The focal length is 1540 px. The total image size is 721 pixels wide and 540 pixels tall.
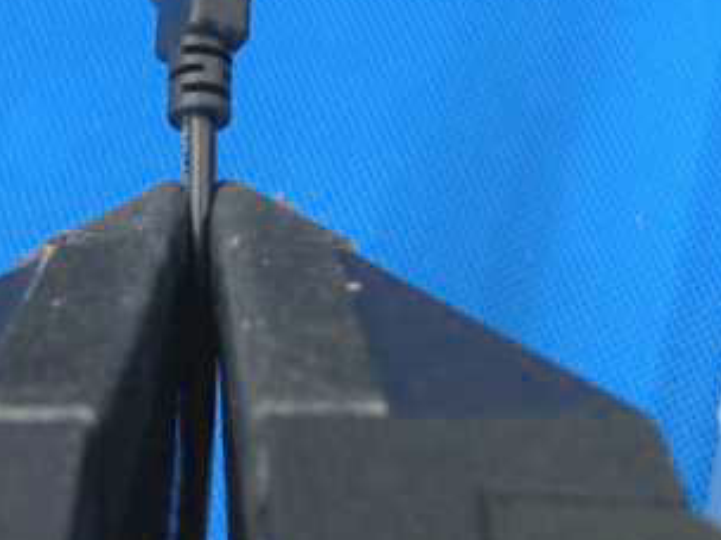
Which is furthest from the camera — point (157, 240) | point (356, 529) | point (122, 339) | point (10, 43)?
point (10, 43)

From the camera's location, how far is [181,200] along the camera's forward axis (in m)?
0.15

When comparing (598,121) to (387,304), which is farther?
(598,121)

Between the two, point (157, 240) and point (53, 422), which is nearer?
point (53, 422)

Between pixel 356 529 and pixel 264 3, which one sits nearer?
pixel 356 529

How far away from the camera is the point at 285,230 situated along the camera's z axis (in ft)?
0.43

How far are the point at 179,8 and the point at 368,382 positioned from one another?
0.272ft

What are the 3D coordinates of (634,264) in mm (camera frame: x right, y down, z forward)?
(41, -1, 236)

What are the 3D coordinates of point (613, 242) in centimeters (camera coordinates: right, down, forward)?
(3.8, -0.4, 23.7)

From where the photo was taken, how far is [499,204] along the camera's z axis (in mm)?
236

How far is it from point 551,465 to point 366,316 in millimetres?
30

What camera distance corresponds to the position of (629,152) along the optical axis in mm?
243

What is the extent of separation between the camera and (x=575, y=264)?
234mm

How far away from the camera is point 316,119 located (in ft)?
0.77

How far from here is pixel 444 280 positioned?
0.753 feet

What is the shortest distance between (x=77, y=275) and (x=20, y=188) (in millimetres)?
111

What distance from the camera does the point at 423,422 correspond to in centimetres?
8.1

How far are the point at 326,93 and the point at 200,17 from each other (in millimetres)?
77

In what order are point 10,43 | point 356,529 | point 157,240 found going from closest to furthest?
point 356,529 < point 157,240 < point 10,43

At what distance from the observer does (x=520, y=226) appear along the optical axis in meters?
0.23

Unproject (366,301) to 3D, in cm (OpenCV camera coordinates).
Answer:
(0.0, 0.2, 11.0)

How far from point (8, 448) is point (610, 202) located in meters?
0.17
